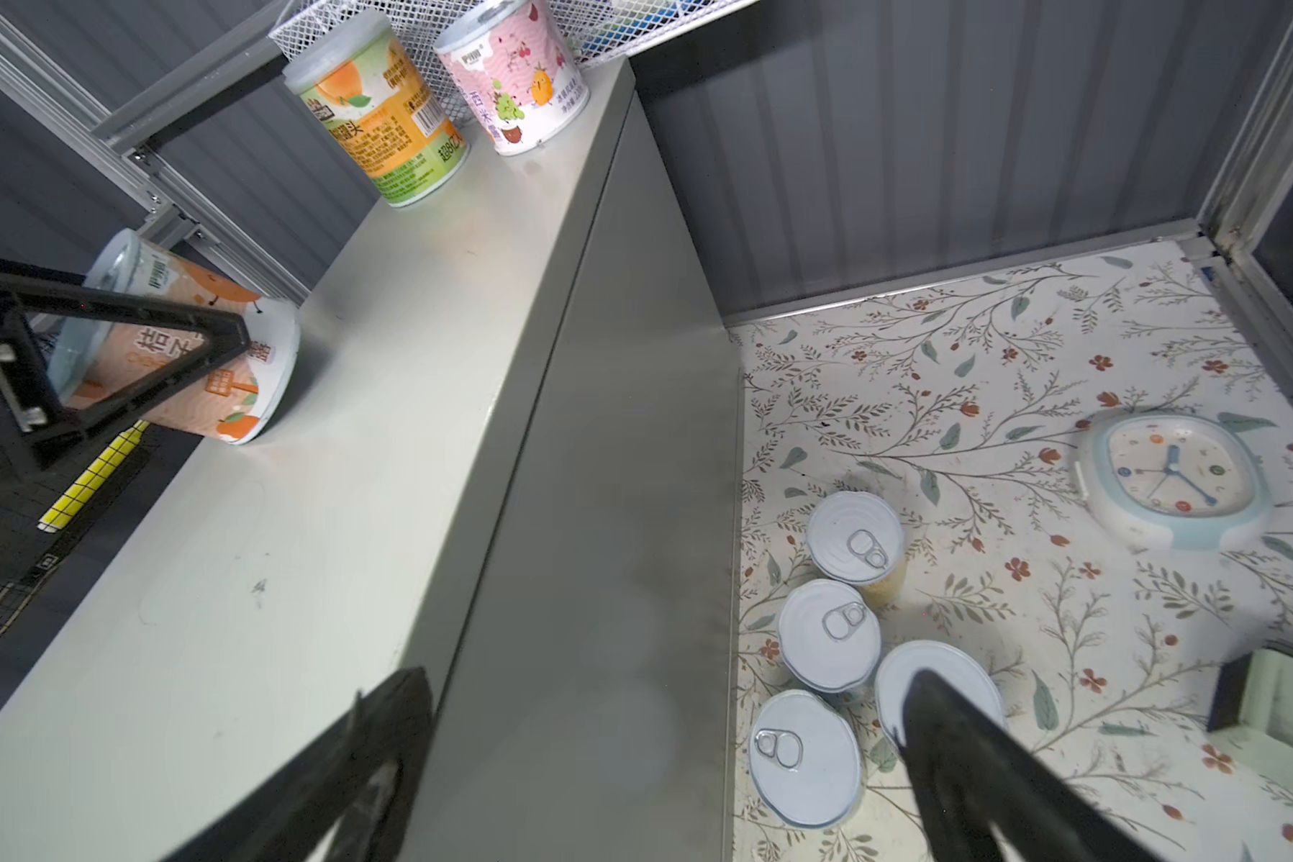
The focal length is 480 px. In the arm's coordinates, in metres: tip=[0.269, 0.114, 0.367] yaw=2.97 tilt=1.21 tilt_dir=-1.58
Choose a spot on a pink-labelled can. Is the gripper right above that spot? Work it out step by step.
Pink-labelled can: at (501, 49)
Spot straight below the gripper: (836, 809)
Offset right in the picture ≈ -0.076 m
Offset up in the picture ≈ 0.309 m
Picture right, in the arm's axes = (cos(yaw), sin(yaw)) = (cos(2.97), sin(2.97)) = (-0.985, 0.171)
Picture up, in the arm's axes = (-sin(yaw), cos(yaw)) = (-0.171, -0.985)
Move = offset right × picture right + offset up × picture up = -0.076 × (-0.985, 0.171) + 0.309 × (-0.171, -0.985) = (0.022, -0.317) m
New position = tip + move = (0.269, 0.114) + (0.022, -0.317) = (0.291, -0.203) m
Distance to move = √(0.022² + (-0.317)²) = 0.318 m
Lined up (within 0.02 m)? 0.318 ≥ 0.02, so no
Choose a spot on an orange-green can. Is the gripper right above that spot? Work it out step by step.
Orange-green can: at (352, 76)
Spot straight below the gripper: (836, 809)
Offset right in the picture ≈ -0.171 m
Offset up in the picture ≈ 0.318 m
Picture right, in the arm's axes = (cos(yaw), sin(yaw)) = (cos(2.97), sin(2.97)) = (-0.985, 0.171)
Picture up, in the arm's axes = (-sin(yaw), cos(yaw)) = (-0.171, -0.985)
Move = offset right × picture right + offset up × picture up = -0.171 × (-0.985, 0.171) + 0.318 × (-0.171, -0.985) = (0.114, -0.342) m
New position = tip + move = (0.269, 0.114) + (0.114, -0.342) = (0.383, -0.228) m
Distance to move = √(0.114² + (-0.342)²) = 0.360 m
Lined up (within 0.02 m)? 0.360 ≥ 0.02, so no
